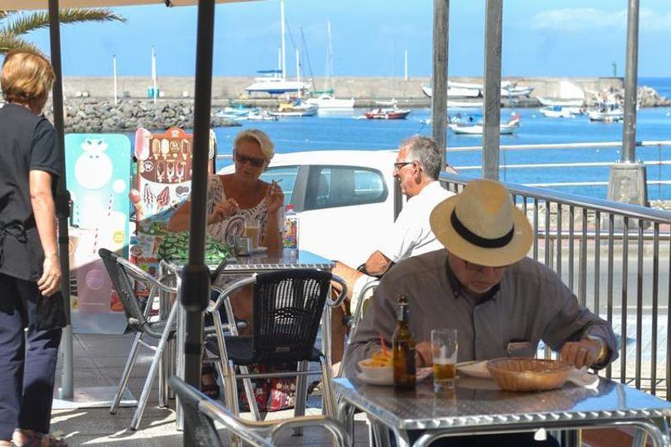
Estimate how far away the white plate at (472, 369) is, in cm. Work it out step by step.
Edges: (457, 369), (488, 369)
Real span ≈ 9.2 cm
Span in pixels = 488 - 457 = 31 px
Focal length ≈ 1310 px
Distance from the camera = focal length × real span / span in pixels = 1310 × 9.2 / 31 = 388.8 cm
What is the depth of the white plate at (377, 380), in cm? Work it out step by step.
Edges: (356, 379), (393, 379)
Real span ≈ 10.6 cm
Span in pixels = 393 - 356 = 37 px
Distance from the camera = focal length × real span / span in pixels = 1310 × 10.6 / 37 = 375.3 cm
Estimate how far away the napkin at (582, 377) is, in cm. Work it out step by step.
Edges: (571, 373), (597, 386)
Real span ≈ 8.6 cm
Span in pixels = √((597 - 571)² + (386 - 373)²) = 29 px
Distance from the camera = focal length × real span / span in pixels = 1310 × 8.6 / 29 = 388.5 cm
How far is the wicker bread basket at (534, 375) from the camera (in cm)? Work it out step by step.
Edges: (487, 370), (573, 370)
Real span ≈ 24.2 cm
Span in pixels = 573 - 487 = 86 px
Distance from the camera = focal length × real span / span in pixels = 1310 × 24.2 / 86 = 368.6 cm
